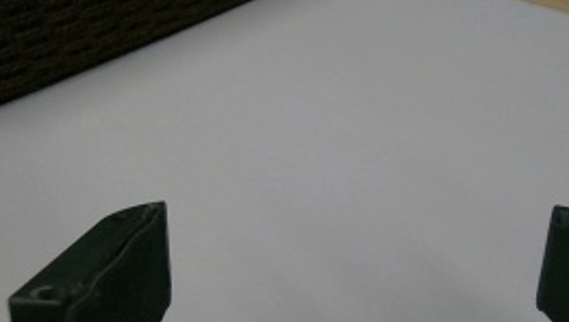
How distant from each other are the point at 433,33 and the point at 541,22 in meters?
0.090

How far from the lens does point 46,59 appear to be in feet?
1.255

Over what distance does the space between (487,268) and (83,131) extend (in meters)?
0.280

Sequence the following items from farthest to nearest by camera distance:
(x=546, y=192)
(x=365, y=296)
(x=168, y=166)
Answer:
(x=168, y=166)
(x=546, y=192)
(x=365, y=296)

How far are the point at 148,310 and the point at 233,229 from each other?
172 millimetres

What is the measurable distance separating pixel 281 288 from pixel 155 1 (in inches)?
11.62

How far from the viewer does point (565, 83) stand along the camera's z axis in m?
0.320

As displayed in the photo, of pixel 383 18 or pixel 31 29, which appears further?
pixel 383 18

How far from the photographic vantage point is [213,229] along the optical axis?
25.8 cm

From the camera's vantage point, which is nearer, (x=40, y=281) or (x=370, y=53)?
(x=40, y=281)

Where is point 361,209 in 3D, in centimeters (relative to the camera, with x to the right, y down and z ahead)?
(4.2, 2.7, 25.5)

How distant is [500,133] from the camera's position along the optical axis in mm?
288

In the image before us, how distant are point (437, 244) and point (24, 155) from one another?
0.909 feet

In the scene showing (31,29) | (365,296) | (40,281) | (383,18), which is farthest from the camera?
(383,18)

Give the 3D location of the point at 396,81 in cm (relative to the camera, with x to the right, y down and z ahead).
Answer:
(8.2, -5.8, 34.7)

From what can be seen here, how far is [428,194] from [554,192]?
0.220ft

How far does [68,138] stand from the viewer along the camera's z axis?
34.2 centimetres

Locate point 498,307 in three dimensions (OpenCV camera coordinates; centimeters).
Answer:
(9.5, 6.5, 20.1)

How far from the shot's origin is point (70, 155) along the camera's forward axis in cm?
32.6

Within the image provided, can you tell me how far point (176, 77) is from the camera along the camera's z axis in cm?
38.6

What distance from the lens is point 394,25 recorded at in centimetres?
41.2

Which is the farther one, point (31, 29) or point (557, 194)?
point (31, 29)

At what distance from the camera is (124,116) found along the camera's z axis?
13.92 inches
